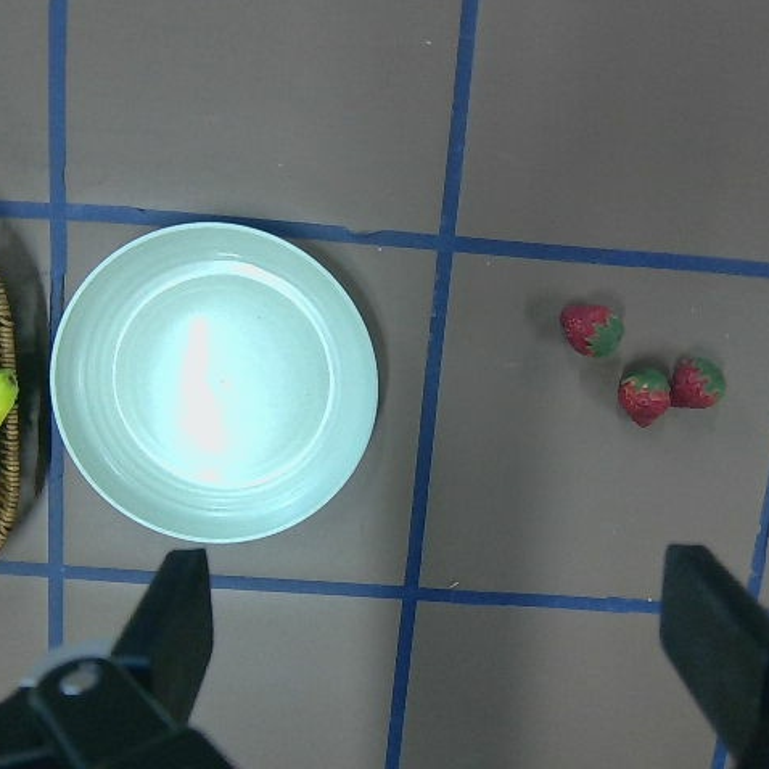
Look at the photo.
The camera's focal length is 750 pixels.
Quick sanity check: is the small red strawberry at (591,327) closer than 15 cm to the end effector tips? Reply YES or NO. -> NO.
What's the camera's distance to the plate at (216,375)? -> Roughly 47.3 cm from the viewpoint.
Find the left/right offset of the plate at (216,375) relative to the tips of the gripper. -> Around 12.2 cm to the left.
